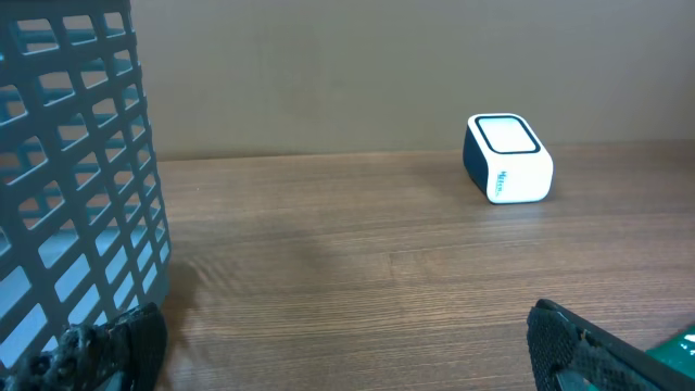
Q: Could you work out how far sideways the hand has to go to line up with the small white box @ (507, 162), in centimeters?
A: 20.1 cm right
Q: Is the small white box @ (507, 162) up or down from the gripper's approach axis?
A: down
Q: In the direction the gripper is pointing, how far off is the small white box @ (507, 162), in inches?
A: 13.9 in
